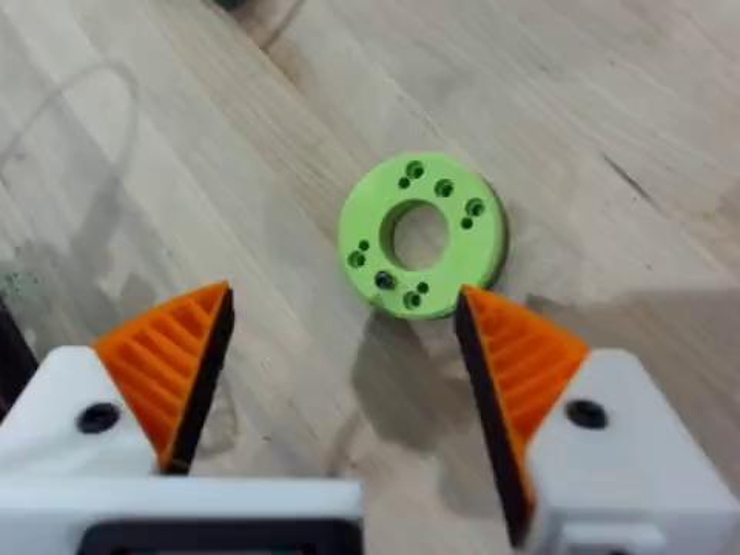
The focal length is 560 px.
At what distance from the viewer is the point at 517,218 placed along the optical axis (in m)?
0.299

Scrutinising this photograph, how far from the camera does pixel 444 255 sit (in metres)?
0.292

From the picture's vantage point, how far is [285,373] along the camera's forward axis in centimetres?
34.2

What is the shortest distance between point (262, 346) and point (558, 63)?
0.753ft

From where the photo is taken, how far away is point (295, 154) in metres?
0.344

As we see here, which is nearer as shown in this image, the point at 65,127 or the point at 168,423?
the point at 168,423

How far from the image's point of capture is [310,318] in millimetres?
338

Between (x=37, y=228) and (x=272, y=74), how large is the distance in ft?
0.748

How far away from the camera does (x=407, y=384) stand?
1.035 feet

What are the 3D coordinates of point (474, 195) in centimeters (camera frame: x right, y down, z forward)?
(5.2, -4.1, 28.7)

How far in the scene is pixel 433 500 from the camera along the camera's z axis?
30.9cm

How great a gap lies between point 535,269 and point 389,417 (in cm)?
11.3

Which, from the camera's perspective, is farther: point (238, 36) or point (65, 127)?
point (65, 127)

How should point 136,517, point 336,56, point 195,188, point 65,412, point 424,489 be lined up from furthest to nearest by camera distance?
point 195,188
point 336,56
point 424,489
point 65,412
point 136,517

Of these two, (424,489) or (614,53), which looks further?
(424,489)

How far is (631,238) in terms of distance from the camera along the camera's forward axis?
0.281 meters

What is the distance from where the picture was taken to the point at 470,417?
303mm

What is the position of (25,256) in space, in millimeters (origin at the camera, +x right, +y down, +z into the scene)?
(-271, -16, 425)

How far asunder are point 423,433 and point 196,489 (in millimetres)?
212

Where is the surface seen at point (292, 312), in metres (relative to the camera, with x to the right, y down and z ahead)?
(-0.048, 0.021, 0.342)

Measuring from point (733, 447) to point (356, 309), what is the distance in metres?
0.189

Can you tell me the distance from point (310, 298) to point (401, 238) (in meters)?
0.067

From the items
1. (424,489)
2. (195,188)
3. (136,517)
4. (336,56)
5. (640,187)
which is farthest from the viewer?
(195,188)
